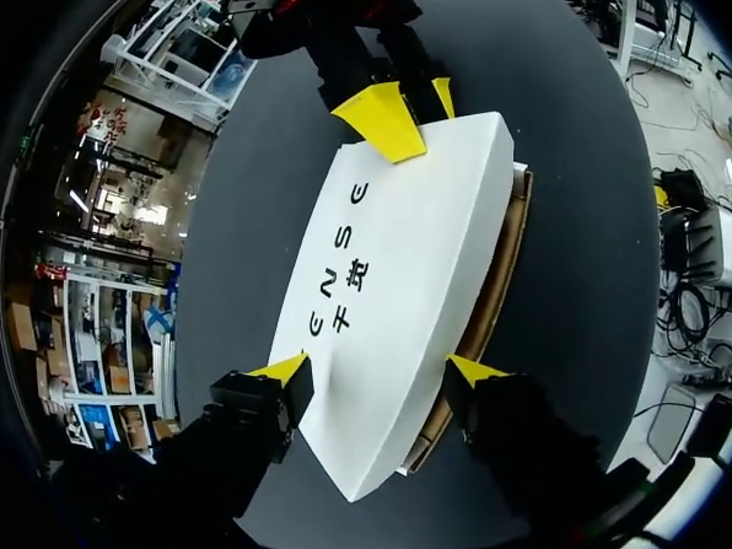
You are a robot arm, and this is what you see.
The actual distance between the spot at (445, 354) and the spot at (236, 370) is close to 11.7 inches.
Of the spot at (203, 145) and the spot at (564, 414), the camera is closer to the spot at (564, 414).
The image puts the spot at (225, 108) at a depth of 89.3 inches.
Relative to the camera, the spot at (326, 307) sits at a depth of 5.4 inches.
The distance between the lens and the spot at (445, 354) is 3.9 inches.
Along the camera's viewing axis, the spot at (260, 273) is 11.0 inches out.
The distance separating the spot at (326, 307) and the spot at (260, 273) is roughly 6.9 inches.
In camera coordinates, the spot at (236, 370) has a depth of 11.6 inches.
